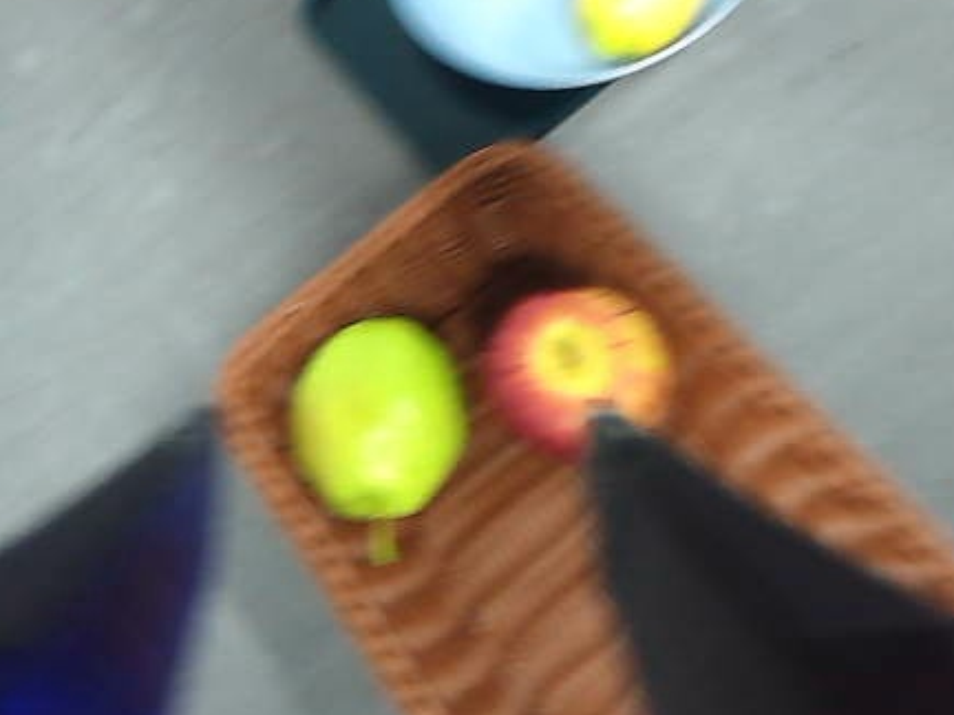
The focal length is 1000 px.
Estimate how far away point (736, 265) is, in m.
0.476
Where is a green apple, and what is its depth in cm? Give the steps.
Pixel: (378, 424)
Edge pixels: (323, 500), (434, 336)
Apparent size = sqrt((434 - 323)^2 + (500 - 336)^2) = 198 px
Real size ≈ 8.5 cm
Distance from the camera = focal length * real size / apparent size = 1000 * 8.5 / 198 = 42.9 cm
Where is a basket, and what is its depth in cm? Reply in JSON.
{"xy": [491, 634], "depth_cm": 43.8}
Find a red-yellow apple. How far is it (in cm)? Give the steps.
Pixel: (570, 354)
Edge pixels: (492, 402), (659, 332)
Apparent size = sqrt((659 - 492)^2 + (402 - 332)^2) = 181 px
Real size ≈ 7.4 cm
Distance from the camera = focal length * real size / apparent size = 1000 * 7.4 / 181 = 40.9 cm
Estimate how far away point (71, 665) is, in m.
0.085
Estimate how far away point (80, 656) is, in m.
0.087
